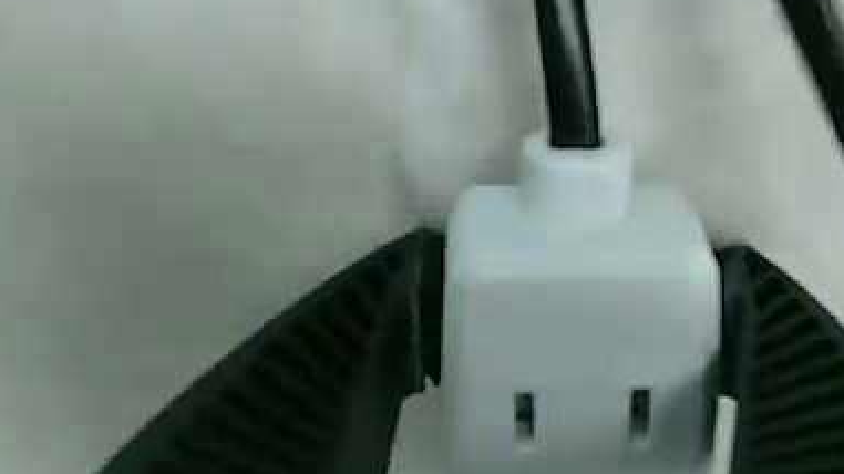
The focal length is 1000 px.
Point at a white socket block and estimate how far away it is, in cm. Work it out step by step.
Location: (583, 273)
Opposite edges: (444, 375), (714, 385)
Size in pixels = sqrt((714 - 444)^2 + (385 - 375)^2) = 270 px
Physical size ≈ 3.3 cm
Depth = focal length * physical size / size in pixels = 1000 * 3.3 / 270 = 12.2 cm
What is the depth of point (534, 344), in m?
0.118
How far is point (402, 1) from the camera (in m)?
0.128
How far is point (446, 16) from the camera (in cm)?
12.9
